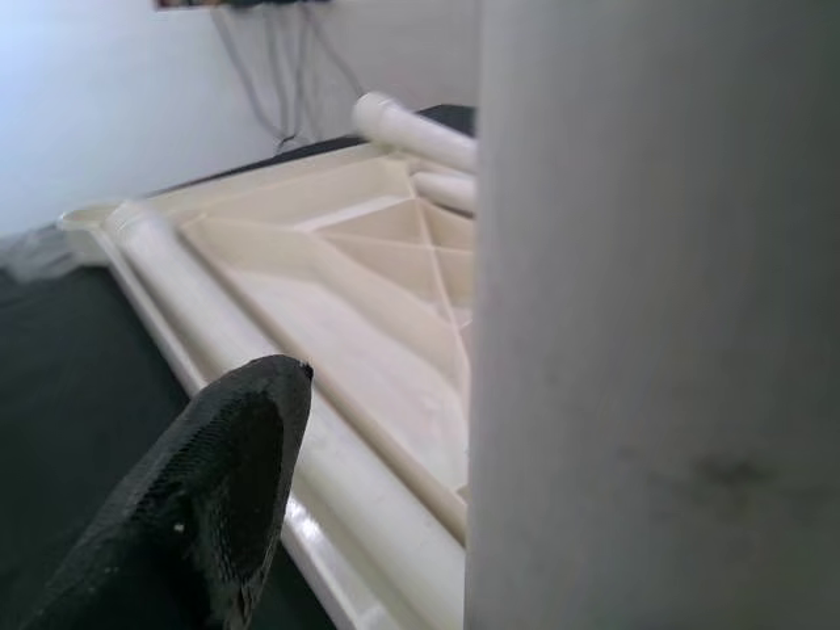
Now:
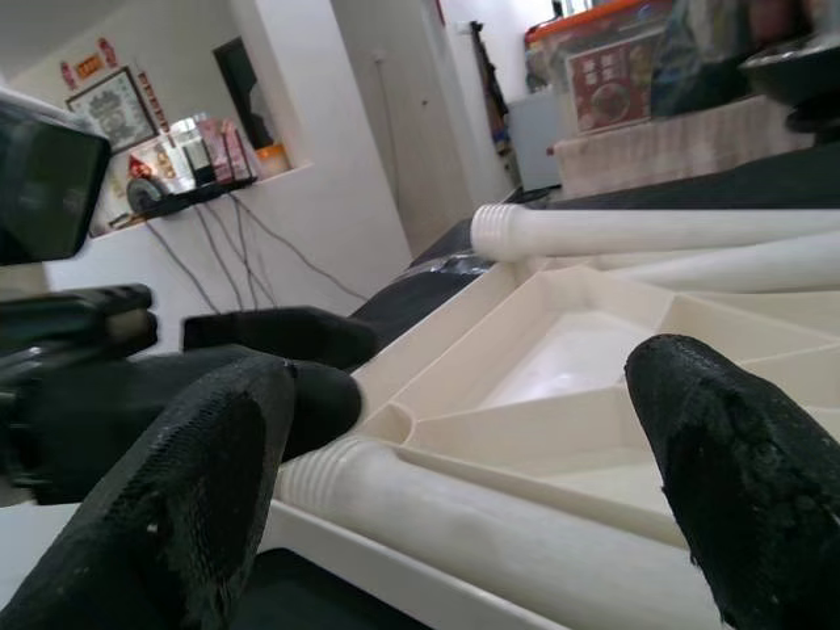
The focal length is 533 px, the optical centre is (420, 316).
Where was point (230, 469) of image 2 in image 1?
on the gripper
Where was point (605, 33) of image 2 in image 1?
out of view
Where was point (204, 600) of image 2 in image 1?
on the gripper
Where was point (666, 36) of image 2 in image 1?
out of view
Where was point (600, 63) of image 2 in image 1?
out of view
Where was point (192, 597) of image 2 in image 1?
on the gripper
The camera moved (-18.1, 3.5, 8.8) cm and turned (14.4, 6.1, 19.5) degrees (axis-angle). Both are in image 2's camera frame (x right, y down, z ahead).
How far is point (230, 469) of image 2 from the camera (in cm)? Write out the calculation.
Same point in image 1: it moves with the camera, so can't triangulate
Depth by eye ~ 7.3 cm
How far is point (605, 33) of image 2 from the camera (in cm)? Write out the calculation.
Same point in image 1: out of view, so can't triangulate
Depth by eye ~ 114.7 cm
